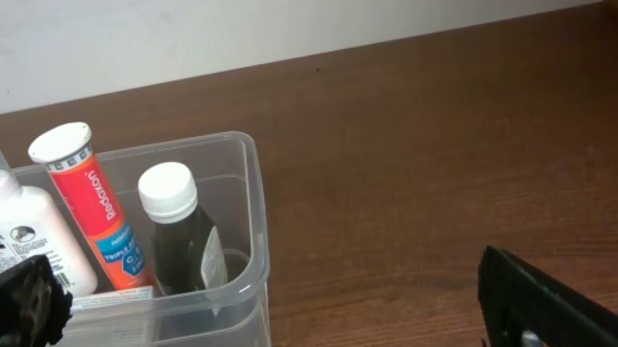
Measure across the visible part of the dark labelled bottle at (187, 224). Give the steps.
True size ~ 3.4 cm
Edge pixels: (154, 232), (211, 220)
Size in pixels = sqrt((211 - 154)**2 + (232 - 220)**2) = 58 px
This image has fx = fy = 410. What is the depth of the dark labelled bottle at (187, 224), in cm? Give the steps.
Distance from the camera = focal length * true size / size in pixels = 410 * 3.4 / 58 = 24.0 cm
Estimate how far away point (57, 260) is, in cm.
26.9
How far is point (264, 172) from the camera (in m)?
0.402
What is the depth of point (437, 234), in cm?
30.4
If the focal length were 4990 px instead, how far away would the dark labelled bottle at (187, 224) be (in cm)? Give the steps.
Distance from the camera = focal length * true size / size in pixels = 4990 * 3.4 / 58 = 292.5 cm
